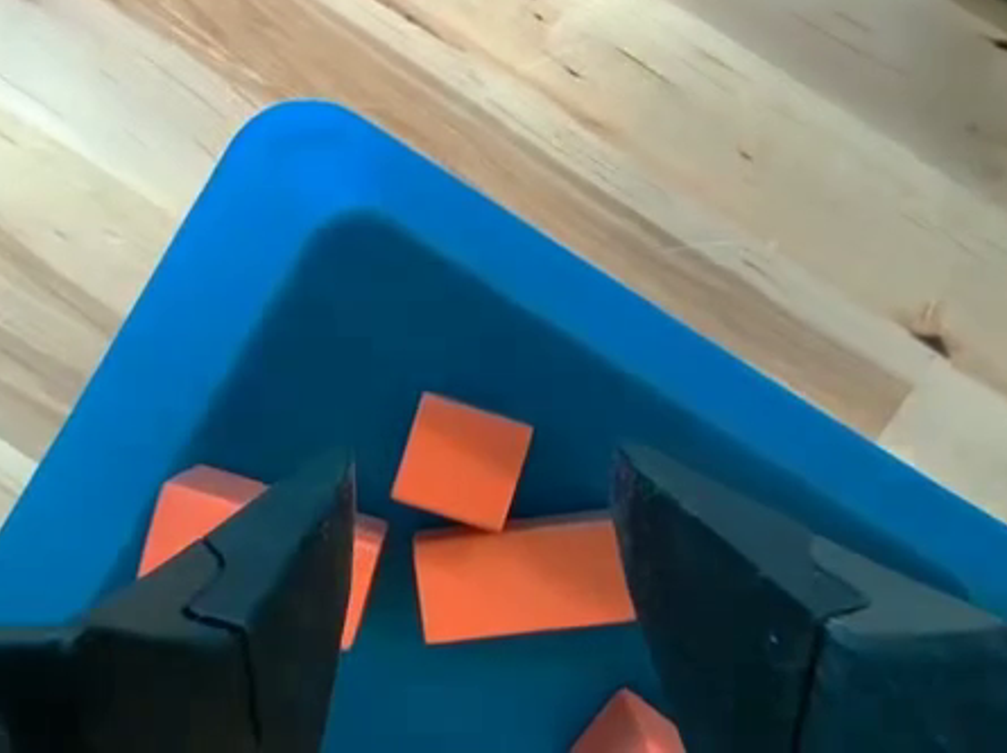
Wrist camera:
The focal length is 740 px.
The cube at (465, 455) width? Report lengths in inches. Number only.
1.2
